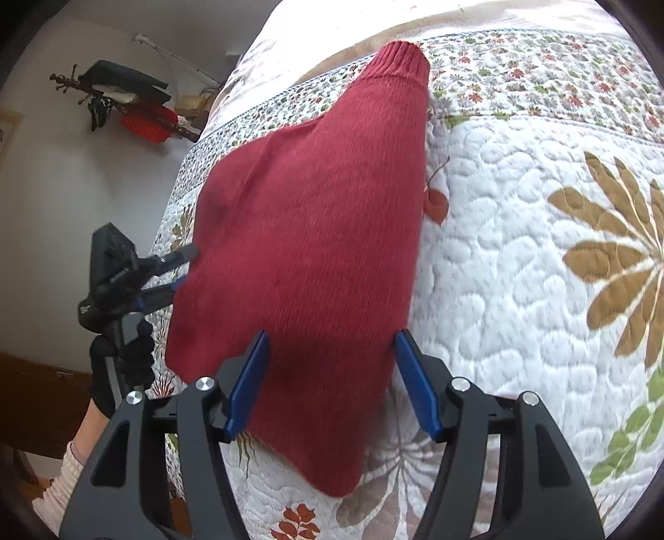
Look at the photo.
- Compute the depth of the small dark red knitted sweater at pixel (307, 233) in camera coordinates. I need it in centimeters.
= 14
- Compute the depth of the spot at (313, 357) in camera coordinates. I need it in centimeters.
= 12
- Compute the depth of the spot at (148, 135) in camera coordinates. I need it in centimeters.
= 133
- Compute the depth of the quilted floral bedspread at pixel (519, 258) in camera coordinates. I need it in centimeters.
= 12
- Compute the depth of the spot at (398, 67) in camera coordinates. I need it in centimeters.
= 14
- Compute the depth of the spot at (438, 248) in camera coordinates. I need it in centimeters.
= 15
